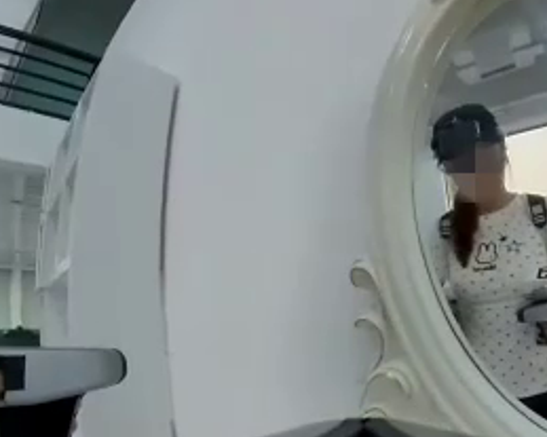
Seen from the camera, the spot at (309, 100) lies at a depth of 55.1cm.
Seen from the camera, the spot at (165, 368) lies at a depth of 85.1cm.
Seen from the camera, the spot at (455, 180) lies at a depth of 32.9cm.
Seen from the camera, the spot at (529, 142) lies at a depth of 28.2cm.
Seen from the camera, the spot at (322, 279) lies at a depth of 46.8cm.
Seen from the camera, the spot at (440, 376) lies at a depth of 25.7cm.
